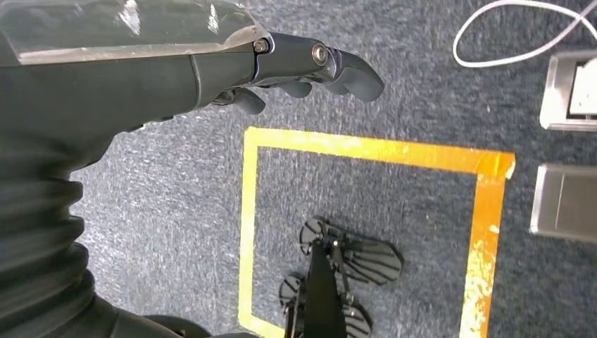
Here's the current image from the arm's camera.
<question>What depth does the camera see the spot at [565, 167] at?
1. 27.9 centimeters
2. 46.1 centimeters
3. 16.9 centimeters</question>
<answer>2.</answer>
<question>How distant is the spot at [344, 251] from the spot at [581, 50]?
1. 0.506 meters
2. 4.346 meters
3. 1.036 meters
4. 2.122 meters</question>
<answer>1.</answer>
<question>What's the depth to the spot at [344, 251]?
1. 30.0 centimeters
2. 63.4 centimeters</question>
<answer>2.</answer>
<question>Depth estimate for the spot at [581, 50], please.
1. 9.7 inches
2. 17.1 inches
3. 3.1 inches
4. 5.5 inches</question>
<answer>2.</answer>
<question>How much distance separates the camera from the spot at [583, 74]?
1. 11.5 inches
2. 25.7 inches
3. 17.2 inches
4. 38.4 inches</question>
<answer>3.</answer>
